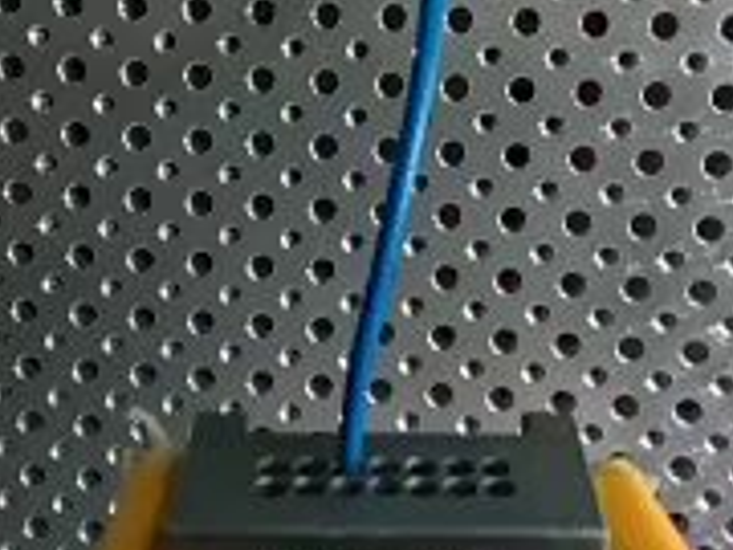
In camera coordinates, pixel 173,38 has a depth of 386 millimeters.
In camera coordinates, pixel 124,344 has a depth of 409 millimeters.
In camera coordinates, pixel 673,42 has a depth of 365 millimeters.
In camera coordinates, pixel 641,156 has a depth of 380 millimeters.
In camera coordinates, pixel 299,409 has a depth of 413 millimeters.
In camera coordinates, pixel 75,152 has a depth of 394 millimeters.
